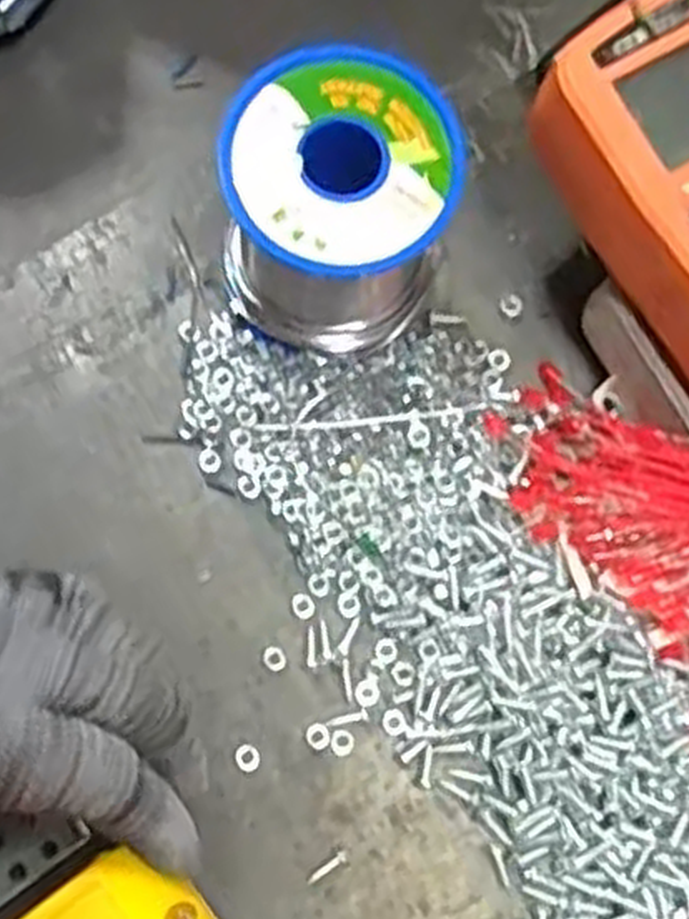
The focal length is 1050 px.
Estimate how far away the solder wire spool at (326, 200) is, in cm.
31.2
